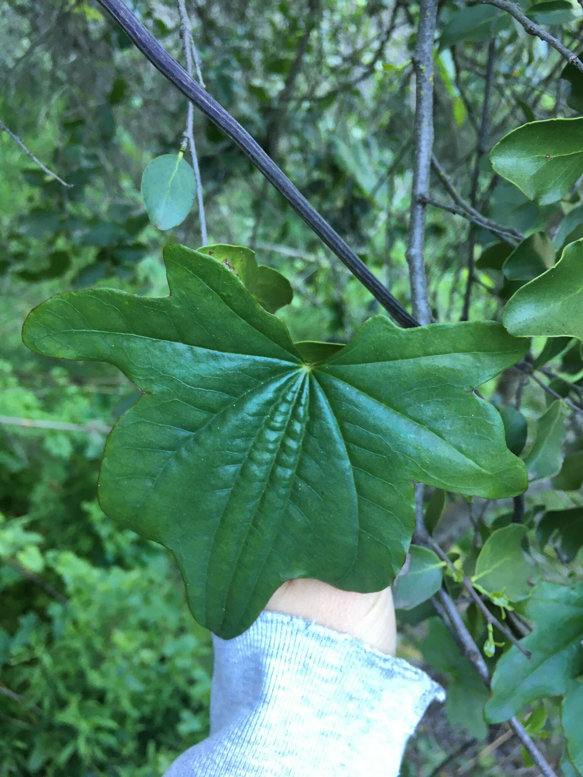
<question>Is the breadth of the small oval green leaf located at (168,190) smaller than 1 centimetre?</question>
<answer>No.</answer>
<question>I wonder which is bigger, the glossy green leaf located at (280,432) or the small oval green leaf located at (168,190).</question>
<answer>The glossy green leaf.</answer>
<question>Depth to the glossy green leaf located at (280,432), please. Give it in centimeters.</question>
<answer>About 34 centimetres.</answer>
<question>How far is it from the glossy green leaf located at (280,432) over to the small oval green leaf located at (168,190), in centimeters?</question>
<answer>About 13 centimetres.</answer>
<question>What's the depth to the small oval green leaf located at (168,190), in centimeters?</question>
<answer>About 35 centimetres.</answer>
